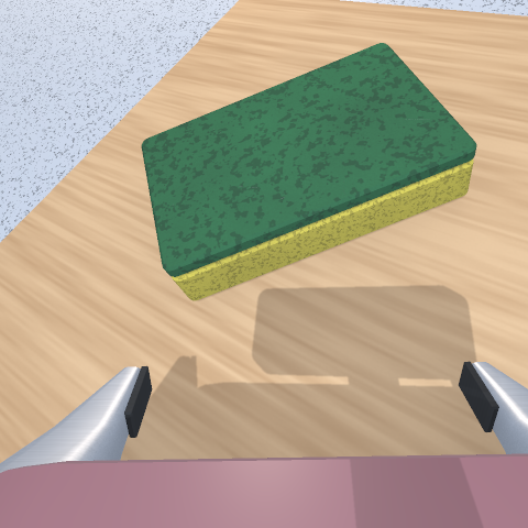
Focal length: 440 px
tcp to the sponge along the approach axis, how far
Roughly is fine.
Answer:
6 centimetres
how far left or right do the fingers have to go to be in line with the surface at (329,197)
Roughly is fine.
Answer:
right 1 centimetre
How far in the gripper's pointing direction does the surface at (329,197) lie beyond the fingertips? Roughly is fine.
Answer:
5 centimetres
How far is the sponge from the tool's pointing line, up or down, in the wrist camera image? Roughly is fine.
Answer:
up 4 centimetres
